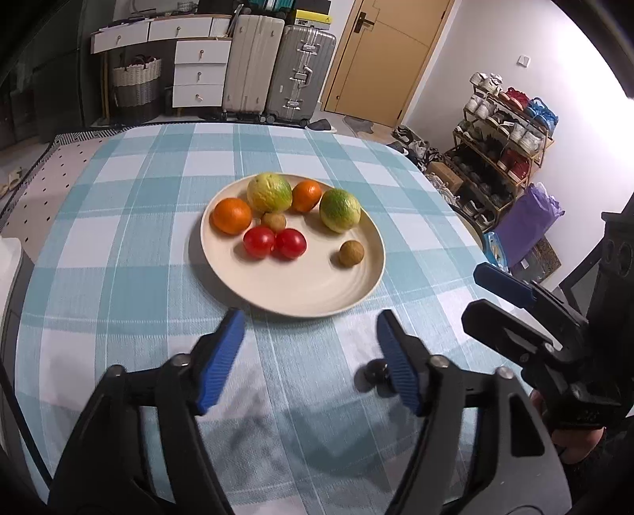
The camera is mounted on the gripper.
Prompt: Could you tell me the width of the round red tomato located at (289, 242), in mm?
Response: The estimated width of the round red tomato located at (289, 242) is 31 millimeters.

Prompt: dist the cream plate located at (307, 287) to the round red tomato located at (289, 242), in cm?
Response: Going straight from the cream plate located at (307, 287) to the round red tomato located at (289, 242) covers 5.3 centimeters.

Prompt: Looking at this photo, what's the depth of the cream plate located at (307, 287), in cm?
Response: The cream plate located at (307, 287) appears at a camera distance of 26.4 centimeters.

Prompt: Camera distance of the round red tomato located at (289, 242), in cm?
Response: The distance between the lens and the round red tomato located at (289, 242) is 26.5 centimeters.

